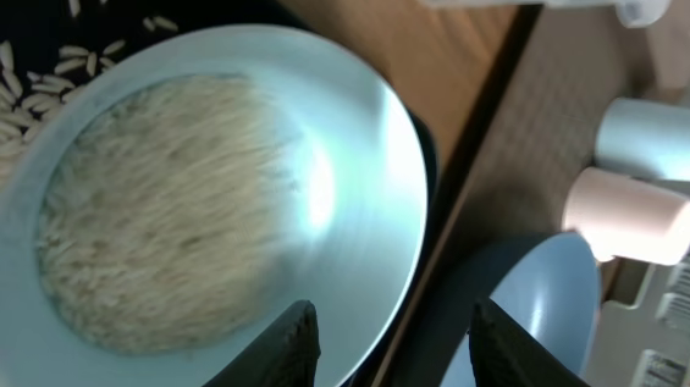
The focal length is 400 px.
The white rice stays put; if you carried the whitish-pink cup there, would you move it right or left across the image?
left

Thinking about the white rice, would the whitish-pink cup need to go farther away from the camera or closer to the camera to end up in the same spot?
closer

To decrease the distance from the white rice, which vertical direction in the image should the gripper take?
up

